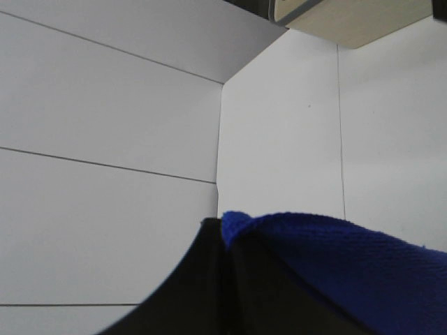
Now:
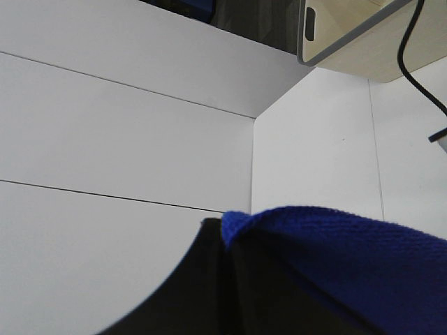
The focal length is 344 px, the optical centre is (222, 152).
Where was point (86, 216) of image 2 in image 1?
[44, 177]
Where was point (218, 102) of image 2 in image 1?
[185, 65]
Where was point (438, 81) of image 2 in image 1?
[404, 48]
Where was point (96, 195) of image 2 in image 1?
[53, 156]
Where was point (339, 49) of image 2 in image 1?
[311, 9]
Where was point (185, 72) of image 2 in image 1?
[151, 31]
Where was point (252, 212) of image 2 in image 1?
[217, 177]
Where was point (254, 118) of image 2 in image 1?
[222, 84]
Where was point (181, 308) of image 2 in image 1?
on the gripper
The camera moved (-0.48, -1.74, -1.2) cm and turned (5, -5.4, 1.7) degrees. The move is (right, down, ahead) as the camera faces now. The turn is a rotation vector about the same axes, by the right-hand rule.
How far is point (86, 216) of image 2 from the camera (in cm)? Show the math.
Same point in image 1: (44, 177)
Lens distortion: small
With the camera's turn undone = (44, 177) rotated by (-5, 5.4, -1.7) degrees = (83, 210)
Parallax in y = 210 - 216 = -6 px, too small to triangulate
Estimated depth ≈ 100.0 cm
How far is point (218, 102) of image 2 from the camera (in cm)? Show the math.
Same point in image 1: (185, 65)
Lens distortion: small
With the camera's turn undone = (185, 65) rotated by (-5, 5.4, -1.7) degrees = (216, 97)
Parallax in y = 97 - 102 = -5 px, too small to triangulate
Estimated depth ≈ 129.9 cm
